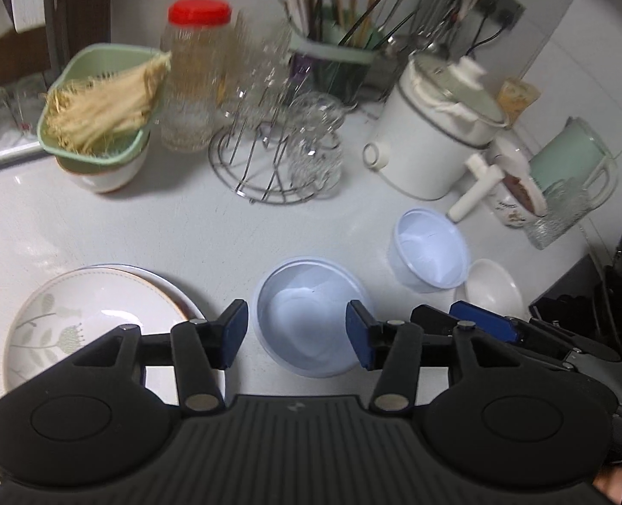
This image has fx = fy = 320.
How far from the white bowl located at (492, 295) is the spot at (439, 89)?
297 mm.
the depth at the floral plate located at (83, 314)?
241 mm.
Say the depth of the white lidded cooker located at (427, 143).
400 mm.
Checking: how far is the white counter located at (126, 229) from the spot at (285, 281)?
186 mm.
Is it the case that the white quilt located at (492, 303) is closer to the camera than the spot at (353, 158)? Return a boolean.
Not in this picture.
